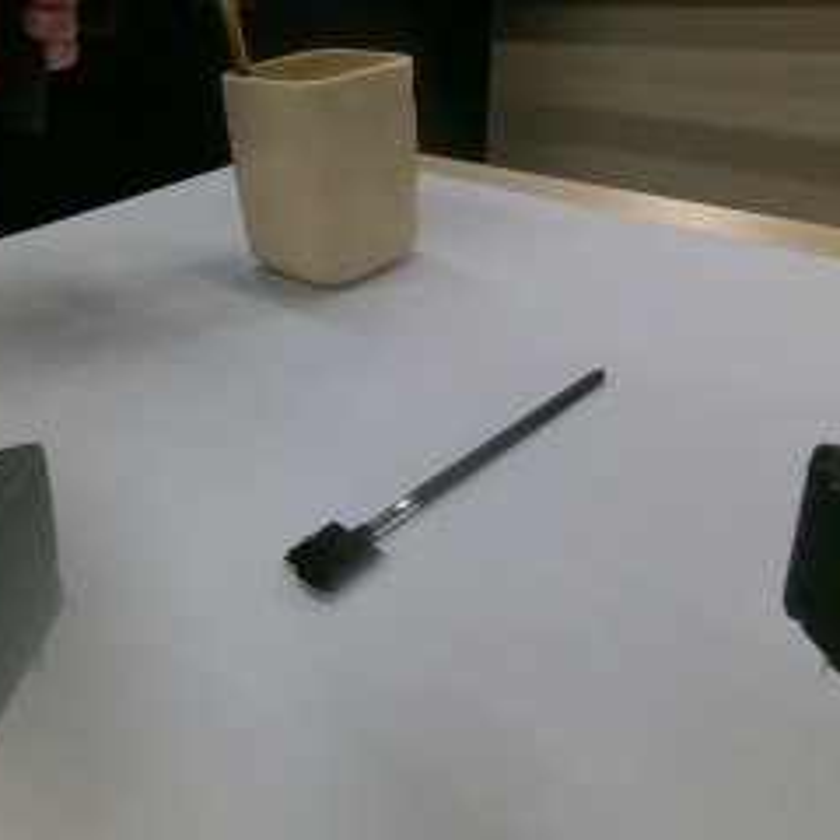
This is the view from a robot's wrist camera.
Along the viewing direction, how far away is the black brush? Tell me briefly.
Depth: 27.5cm.
Is the breadth of the cup smaller than 5.6cm? Reply YES or NO.
NO
Along the viewing direction, how far away is the cup? Answer in a sentence.
It's 38.0cm away.
